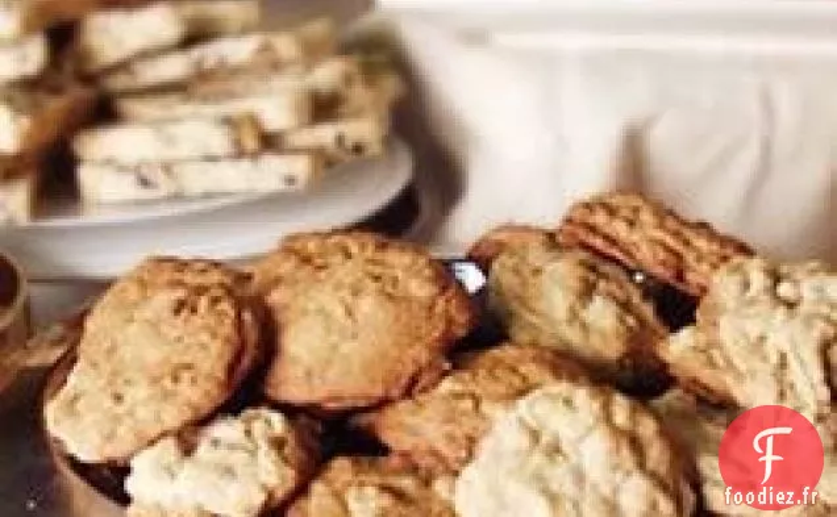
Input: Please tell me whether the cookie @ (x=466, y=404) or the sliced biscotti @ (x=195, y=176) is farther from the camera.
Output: the sliced biscotti
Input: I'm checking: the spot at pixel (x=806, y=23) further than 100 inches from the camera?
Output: nope
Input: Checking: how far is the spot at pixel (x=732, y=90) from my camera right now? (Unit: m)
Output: roughly 1.273 meters
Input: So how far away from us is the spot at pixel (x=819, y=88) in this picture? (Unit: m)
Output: roughly 1.264 meters
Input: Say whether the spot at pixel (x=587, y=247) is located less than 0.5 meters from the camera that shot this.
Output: nope
